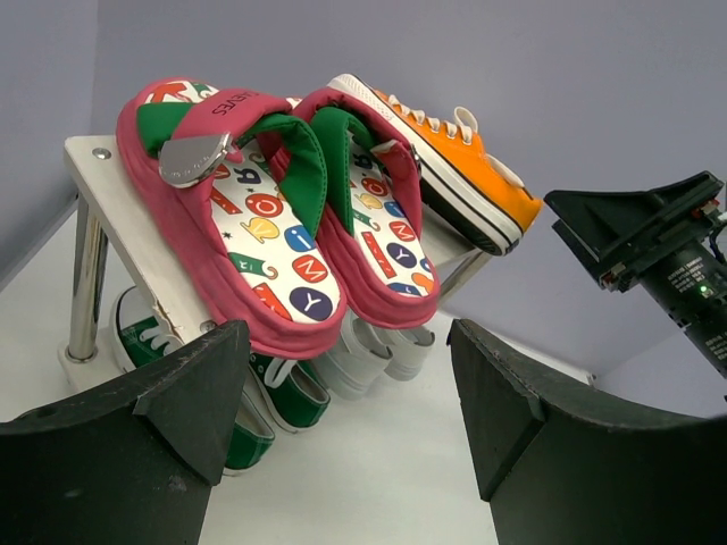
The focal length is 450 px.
1. With respect to the TCP, which is closer, the green sneaker near [293, 394] or the shelf leg near [92, 243]?
the shelf leg
2. Measure the sideways offset of the flip-flop near [239, 224] from the jaws. No need to be exact.
left: 7 centimetres
3. how far forward along the gripper's pointing direction is the white sneaker near [349, 368] relative to the finger tips
No need to be exact.
19 centimetres
